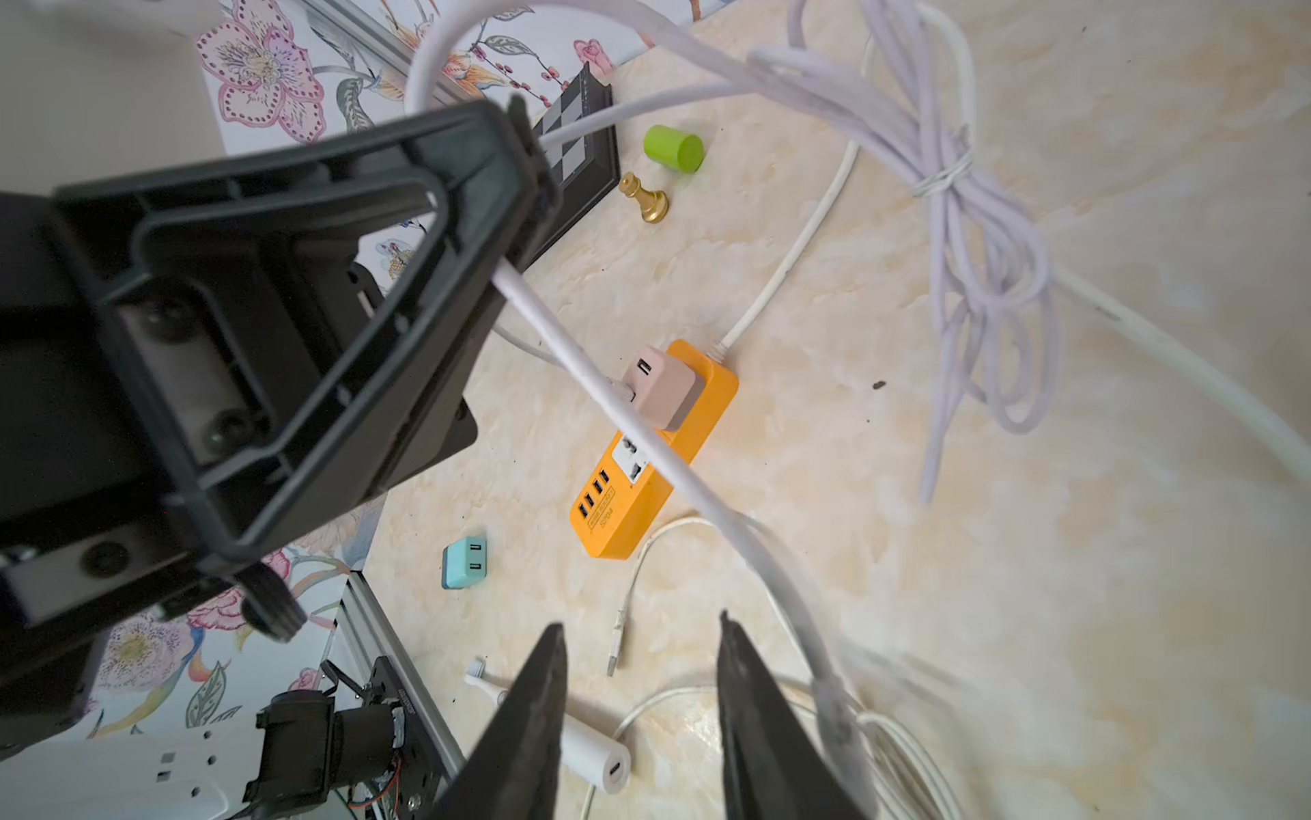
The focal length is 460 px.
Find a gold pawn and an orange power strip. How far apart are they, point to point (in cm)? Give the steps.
Gold pawn: at (653, 203), depth ≈ 41.8 cm
Orange power strip: at (625, 493), depth ≈ 32.5 cm
Gap in the image plane ≈ 22.9 cm
Depth gap = 41.8 - 32.5 = 9.3 cm
Distance = √(gap in the image plane² + depth gap²) = √(22.9² + 9.3²) = 24.7 cm
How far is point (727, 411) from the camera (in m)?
0.322
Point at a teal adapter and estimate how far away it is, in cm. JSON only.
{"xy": [466, 553], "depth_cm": 46.9}
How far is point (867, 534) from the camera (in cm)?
24.1
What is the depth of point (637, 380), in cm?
28.2
